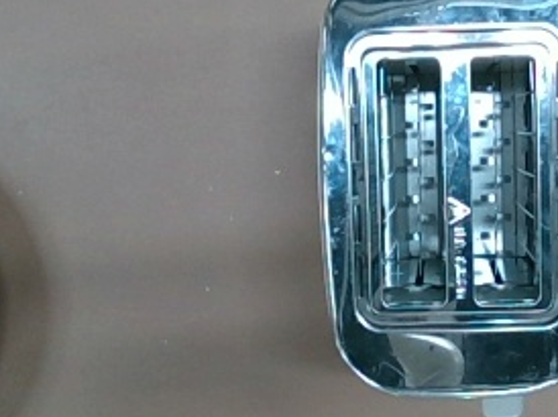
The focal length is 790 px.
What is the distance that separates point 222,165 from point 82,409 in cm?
23.5

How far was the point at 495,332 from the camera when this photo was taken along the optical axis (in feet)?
1.411

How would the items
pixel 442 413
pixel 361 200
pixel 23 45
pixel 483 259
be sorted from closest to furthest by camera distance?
1. pixel 361 200
2. pixel 483 259
3. pixel 442 413
4. pixel 23 45

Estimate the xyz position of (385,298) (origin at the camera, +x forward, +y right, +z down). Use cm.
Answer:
(45.6, 6.3, 5.2)

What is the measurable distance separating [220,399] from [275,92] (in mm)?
252

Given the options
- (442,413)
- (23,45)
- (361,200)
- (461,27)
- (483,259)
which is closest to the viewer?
(461,27)

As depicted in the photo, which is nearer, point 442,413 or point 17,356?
point 442,413

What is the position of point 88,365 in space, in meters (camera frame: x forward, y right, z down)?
(0.681, -0.152, 0.127)

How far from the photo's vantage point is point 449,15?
1.359ft

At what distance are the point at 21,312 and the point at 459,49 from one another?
1.452 ft

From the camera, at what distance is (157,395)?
0.670 meters

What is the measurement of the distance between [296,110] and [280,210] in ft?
0.261

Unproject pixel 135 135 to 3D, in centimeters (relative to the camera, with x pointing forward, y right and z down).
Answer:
(65.1, -11.1, -5.9)

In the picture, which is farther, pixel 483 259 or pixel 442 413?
pixel 442 413

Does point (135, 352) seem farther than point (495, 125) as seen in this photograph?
Yes

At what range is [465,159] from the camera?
426 millimetres

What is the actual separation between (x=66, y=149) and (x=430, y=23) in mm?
355

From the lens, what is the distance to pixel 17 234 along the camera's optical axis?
683 mm

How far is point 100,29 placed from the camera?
648 mm

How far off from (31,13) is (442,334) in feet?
1.400

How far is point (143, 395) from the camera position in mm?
673

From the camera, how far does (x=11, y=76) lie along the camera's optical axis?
26.31 inches

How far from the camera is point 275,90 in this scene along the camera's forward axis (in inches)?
24.53
